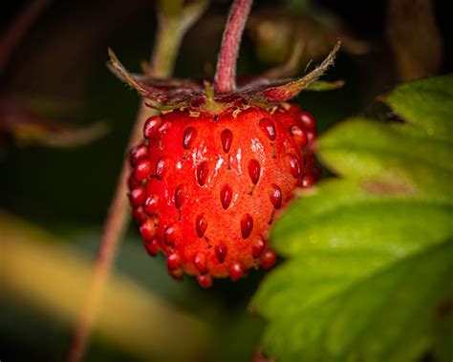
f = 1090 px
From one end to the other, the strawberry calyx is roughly 14 millimetres.
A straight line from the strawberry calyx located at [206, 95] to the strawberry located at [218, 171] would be 5 millimetres long.
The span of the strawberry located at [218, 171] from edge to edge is 14 millimetres.
